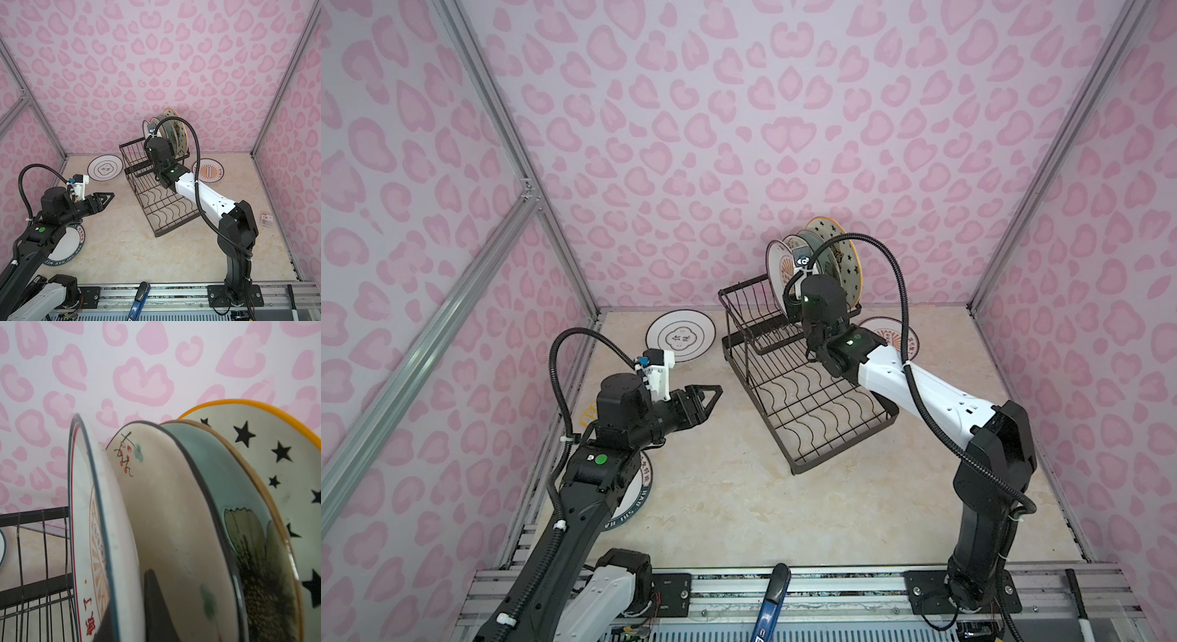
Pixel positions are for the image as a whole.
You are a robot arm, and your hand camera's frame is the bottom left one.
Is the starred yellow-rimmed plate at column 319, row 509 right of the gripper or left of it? Right
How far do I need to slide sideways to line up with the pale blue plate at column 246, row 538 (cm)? Right 5.7 cm
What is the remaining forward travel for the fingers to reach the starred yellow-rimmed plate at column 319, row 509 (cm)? Approximately 2.6 cm
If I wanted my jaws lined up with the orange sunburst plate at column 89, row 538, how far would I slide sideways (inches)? Left 1.7 in
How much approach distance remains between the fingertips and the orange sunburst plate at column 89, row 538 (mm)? Approximately 78 mm
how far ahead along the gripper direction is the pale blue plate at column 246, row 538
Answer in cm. Approximately 0.8 cm
